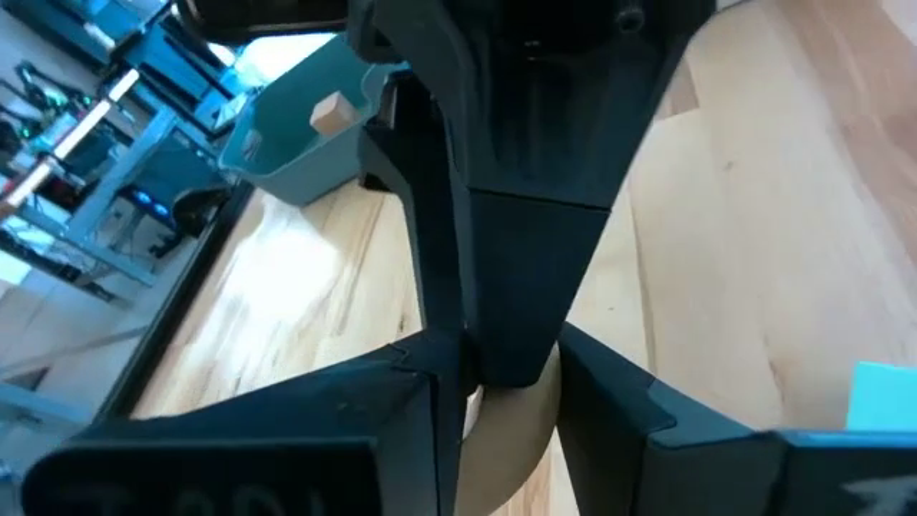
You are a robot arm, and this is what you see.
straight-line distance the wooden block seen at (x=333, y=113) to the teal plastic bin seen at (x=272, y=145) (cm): 11.6
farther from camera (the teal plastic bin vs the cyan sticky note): teal plastic bin
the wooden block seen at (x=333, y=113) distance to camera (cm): 42.2
